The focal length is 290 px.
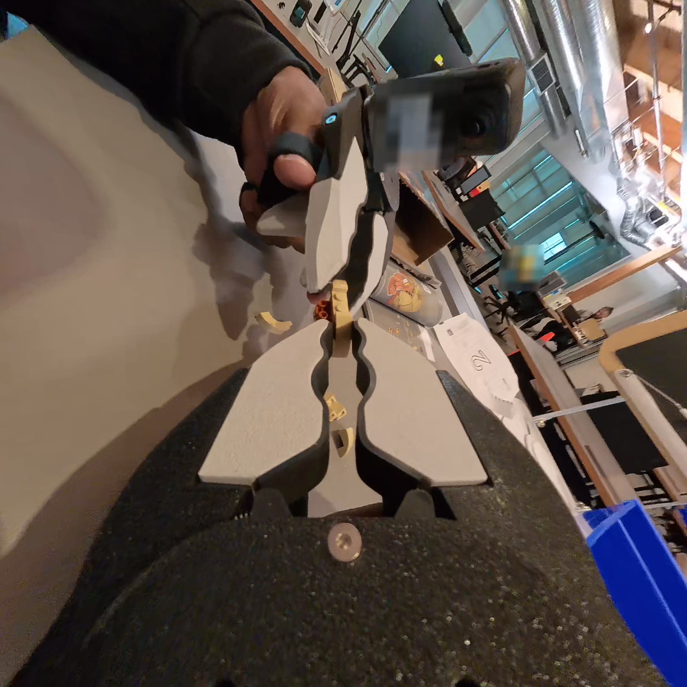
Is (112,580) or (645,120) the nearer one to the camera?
(112,580)

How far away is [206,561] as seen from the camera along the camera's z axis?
47mm

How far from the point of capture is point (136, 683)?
3.6cm

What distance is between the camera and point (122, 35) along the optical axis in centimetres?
19.5

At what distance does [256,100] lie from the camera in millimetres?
198

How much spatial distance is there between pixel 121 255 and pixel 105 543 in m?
0.166

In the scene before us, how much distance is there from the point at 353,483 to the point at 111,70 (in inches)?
13.92

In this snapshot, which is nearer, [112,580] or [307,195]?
[112,580]

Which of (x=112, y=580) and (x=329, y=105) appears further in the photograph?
(x=329, y=105)

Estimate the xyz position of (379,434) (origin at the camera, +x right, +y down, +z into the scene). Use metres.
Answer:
(0.009, 0.023, 0.074)

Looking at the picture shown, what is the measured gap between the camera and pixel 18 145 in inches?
6.21

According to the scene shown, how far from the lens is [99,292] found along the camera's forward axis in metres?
0.148

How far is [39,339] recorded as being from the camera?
0.123 m

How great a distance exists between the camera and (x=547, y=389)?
4.809ft

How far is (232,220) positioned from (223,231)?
0.021 m

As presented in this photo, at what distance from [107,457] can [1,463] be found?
29 millimetres

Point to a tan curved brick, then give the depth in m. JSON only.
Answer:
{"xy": [341, 327], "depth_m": 0.136}

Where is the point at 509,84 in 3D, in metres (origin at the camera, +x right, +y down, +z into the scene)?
(0.088, -0.137, 0.152)
